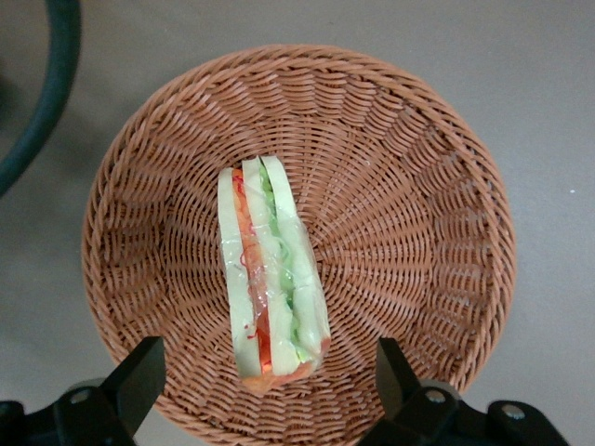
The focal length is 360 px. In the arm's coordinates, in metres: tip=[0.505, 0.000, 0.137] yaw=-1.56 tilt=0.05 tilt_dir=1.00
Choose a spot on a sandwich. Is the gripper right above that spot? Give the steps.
Sandwich: at (277, 306)
Where the gripper would land: (278, 322)
Gap right in the image ≈ -0.001 m
Gap up in the image ≈ 0.007 m
Image right, in the arm's axes = (cos(yaw), sin(yaw)) = (cos(-1.56), sin(-1.56)) = (0.011, -1.000)
Image up, in the arm's axes = (-sin(yaw), cos(yaw)) = (1.000, 0.011)
Move = gap right · image right + gap up · image up = -0.001 · (0.011, -1.000) + 0.007 · (1.000, 0.011) = (0.007, 0.001) m
Target = tip + move = (0.505, 0.000) + (0.007, 0.001) = (0.512, 0.001) m
Distance to move = √(0.007² + 0.001²) = 0.007 m
Lined up (within 0.02 m)? 0.007 < 0.02, so yes
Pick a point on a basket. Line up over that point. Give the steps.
Basket: at (397, 186)
Where the gripper would land: (278, 322)
Gap right in the image ≈ 0.082 m
Gap up in the image ≈ 0.067 m
Image right, in the arm's axes = (cos(yaw), sin(yaw)) = (cos(-1.56), sin(-1.56)) = (0.011, -1.000)
Image up, in the arm's axes = (-sin(yaw), cos(yaw)) = (1.000, 0.011)
Move = gap right · image right + gap up · image up = 0.082 · (0.011, -1.000) + 0.067 · (1.000, 0.011) = (0.068, -0.081) m
Target = tip + move = (0.505, 0.000) + (0.068, -0.081) = (0.573, -0.081) m
Distance to move = √(0.068² + (-0.081)²) = 0.106 m
Lined up before moving (within 0.02 m)? 0.106 ≥ 0.02, so no
